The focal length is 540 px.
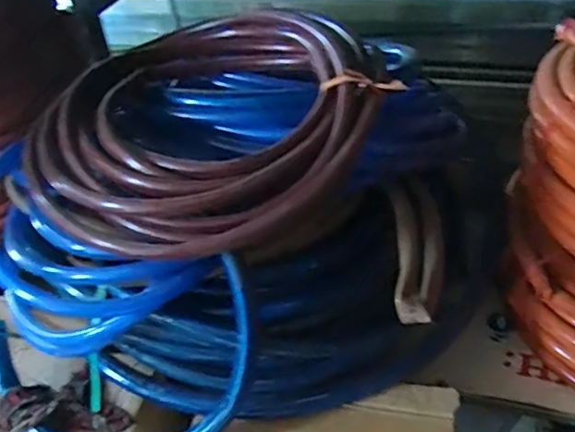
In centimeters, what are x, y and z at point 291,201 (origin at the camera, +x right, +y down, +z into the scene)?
(0.4, -1.7, 64.2)

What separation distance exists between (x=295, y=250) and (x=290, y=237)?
0.04m

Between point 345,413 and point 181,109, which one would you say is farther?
point 181,109

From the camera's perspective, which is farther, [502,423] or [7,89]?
[502,423]

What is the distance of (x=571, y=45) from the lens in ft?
3.12

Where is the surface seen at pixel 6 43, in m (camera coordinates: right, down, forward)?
(-0.498, -0.306, 0.954)

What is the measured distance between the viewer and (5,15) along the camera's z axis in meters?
0.93

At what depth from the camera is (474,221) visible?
3.681 feet

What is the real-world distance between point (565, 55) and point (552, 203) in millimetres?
260

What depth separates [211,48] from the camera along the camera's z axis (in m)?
0.90

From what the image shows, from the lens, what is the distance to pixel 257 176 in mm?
639

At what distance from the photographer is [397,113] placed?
0.86 m

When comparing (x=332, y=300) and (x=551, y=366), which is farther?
(x=551, y=366)

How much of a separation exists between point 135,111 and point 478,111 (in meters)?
0.86

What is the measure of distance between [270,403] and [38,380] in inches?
16.30

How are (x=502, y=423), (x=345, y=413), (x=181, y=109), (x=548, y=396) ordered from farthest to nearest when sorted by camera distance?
(x=502, y=423), (x=548, y=396), (x=181, y=109), (x=345, y=413)

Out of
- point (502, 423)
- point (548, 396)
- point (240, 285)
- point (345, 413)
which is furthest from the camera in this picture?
point (502, 423)

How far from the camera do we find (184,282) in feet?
2.22

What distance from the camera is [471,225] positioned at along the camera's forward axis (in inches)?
43.40

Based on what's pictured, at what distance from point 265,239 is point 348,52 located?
311 millimetres

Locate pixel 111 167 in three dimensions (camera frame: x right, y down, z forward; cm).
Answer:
(-25.0, -6.8, 76.2)

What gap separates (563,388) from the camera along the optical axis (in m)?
0.92

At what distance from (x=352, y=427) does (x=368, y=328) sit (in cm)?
13.8
